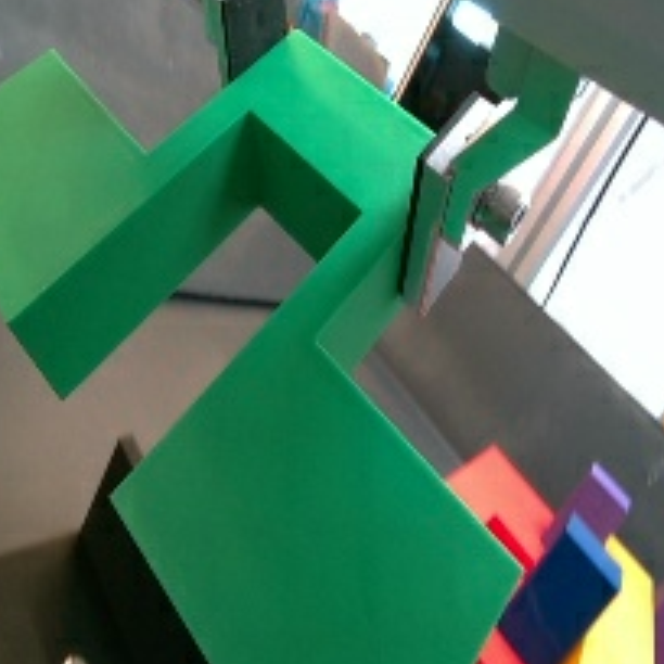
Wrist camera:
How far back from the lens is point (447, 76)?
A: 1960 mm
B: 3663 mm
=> B: 3663 mm
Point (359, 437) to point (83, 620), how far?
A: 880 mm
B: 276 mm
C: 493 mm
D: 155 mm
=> D: 155 mm
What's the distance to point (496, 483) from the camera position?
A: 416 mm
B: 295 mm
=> A: 416 mm
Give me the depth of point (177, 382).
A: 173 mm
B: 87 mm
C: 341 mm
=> C: 341 mm
